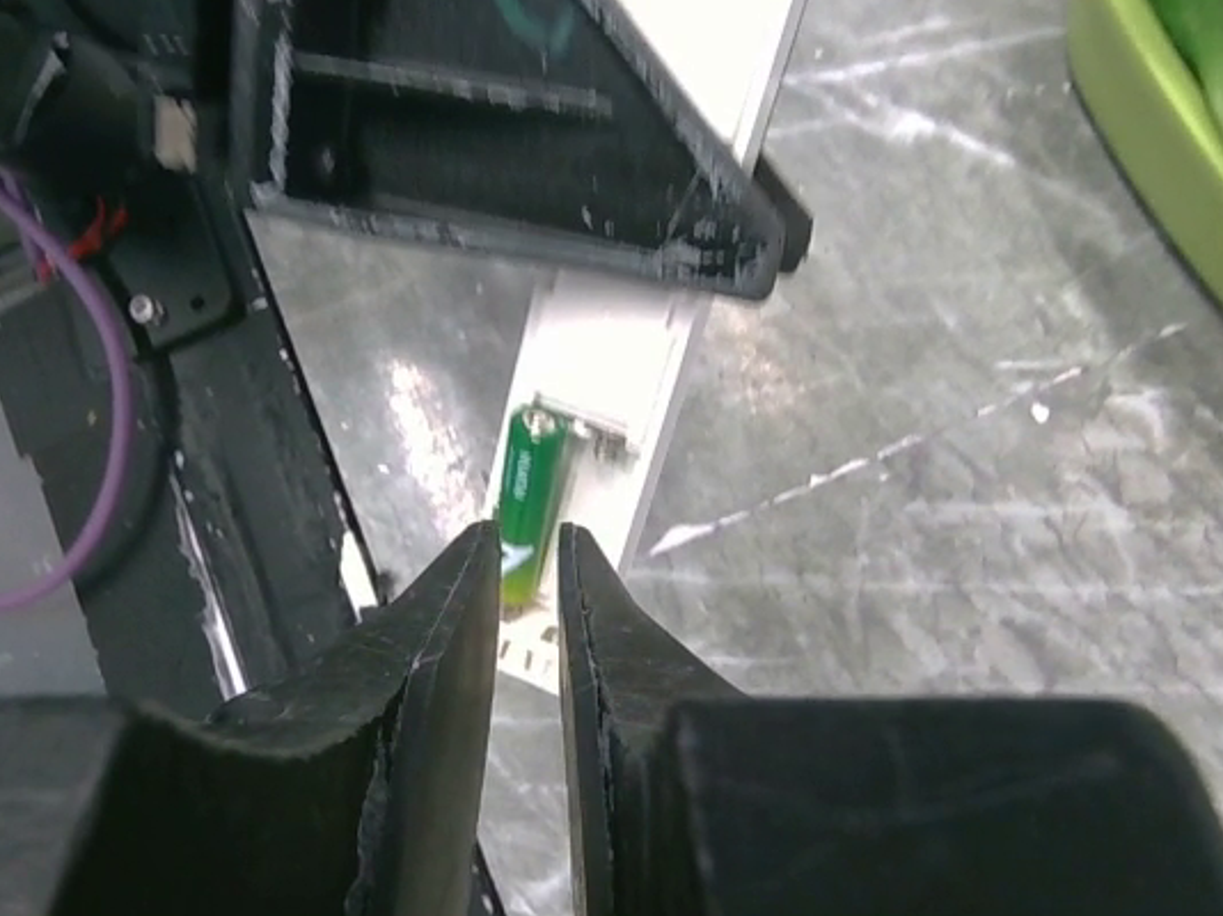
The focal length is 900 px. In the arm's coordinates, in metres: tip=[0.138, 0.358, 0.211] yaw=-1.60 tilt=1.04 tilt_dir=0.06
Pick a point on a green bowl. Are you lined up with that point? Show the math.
Green bowl: pixel (1139, 88)
Going straight down, the gripper lands at: (550, 549)
Error right in the image ≈ 0.166 m
Error up in the image ≈ 0.146 m
Image right, in the arm's axes = (cos(yaw), sin(yaw)) = (cos(-1.60), sin(-1.60)) = (-0.029, -1.000)
Image up, in the arm's axes = (-sin(yaw), cos(yaw)) = (1.000, -0.029)
Move = error right × image right + error up × image up = 0.166 × (-0.029, -1.000) + 0.146 × (1.000, -0.029) = (0.141, -0.170) m
Goal = tip + move = (0.138, 0.358) + (0.141, -0.170) = (0.279, 0.188) m
Length of the move = √(0.141² + (-0.170)²) = 0.221 m
Lined up (within 0.02 m)? 0.221 ≥ 0.02, so no
